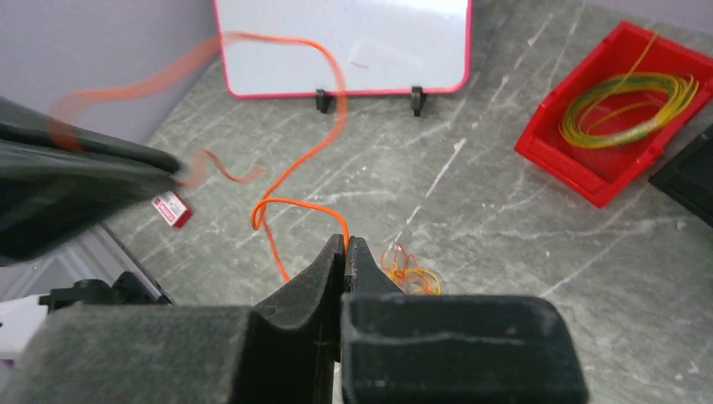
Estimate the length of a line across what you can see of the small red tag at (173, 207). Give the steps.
Physical span ~ 4.4 cm
Endpoints: (162, 217), (182, 200)
Apparent span = sqrt((182 - 162)**2 + (217 - 200)**2) = 26 px
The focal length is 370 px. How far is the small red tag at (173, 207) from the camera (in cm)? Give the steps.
Distance from the camera = focal length * physical span / apparent span = 370 * 4.4 / 26 = 62.6 cm
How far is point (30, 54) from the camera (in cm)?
50.6
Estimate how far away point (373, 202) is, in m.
0.508
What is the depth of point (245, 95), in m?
0.630
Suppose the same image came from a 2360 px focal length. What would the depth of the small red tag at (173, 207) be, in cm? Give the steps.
Distance from the camera = focal length * physical span / apparent span = 2360 * 4.4 / 26 = 399.4 cm
